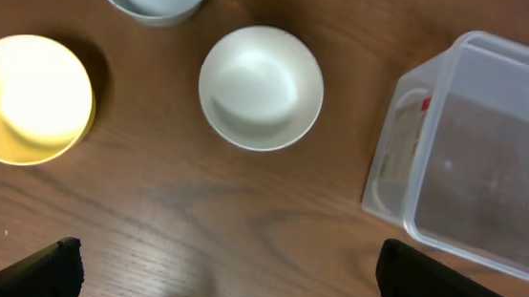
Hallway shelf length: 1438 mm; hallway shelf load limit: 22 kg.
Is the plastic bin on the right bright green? No, it's clear or whitish.
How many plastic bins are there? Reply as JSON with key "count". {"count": 1}
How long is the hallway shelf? 1438 mm
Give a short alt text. Bowls and a plastic bin on a wooden surface
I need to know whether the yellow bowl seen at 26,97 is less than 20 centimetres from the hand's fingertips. no
